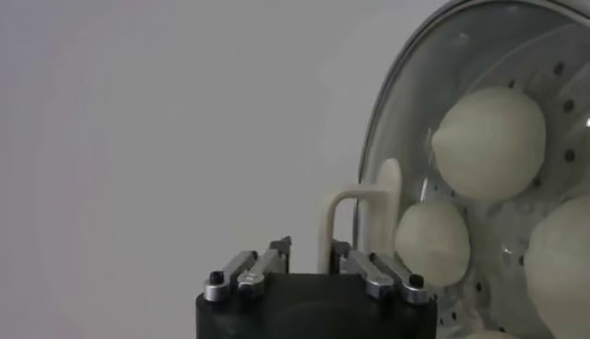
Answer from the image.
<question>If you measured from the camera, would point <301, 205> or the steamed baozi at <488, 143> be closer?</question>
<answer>It's the steamed baozi at <488, 143>.</answer>
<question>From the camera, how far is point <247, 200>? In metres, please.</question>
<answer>0.488 metres from the camera.</answer>
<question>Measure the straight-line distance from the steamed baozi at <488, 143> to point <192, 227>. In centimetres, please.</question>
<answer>About 43.1 centimetres.</answer>
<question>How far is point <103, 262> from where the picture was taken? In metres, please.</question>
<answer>Maybe 0.492 metres.</answer>
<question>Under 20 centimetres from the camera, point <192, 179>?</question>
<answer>No.</answer>
